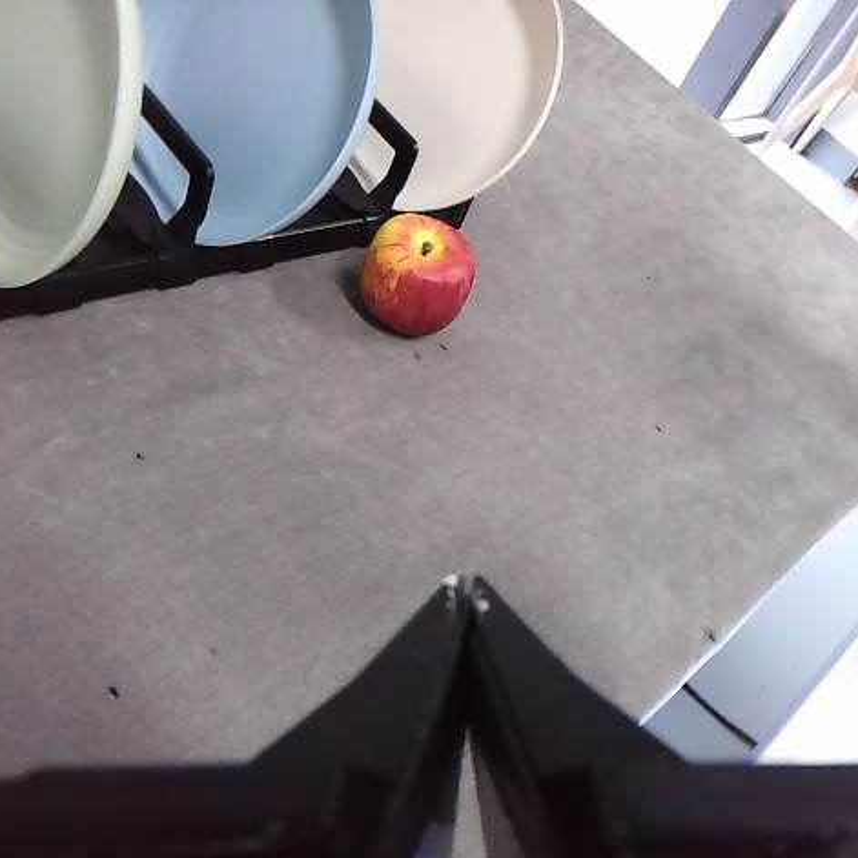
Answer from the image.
If someone blew on the blue plate at pixel 266,81 from the side facing away from the middle of the photo, which way would it drift in the image, left or right?
Answer: Right
Would the blue plate at pixel 266,81 be right of centre in a horizontally flipped copy of this image?
Answer: Yes
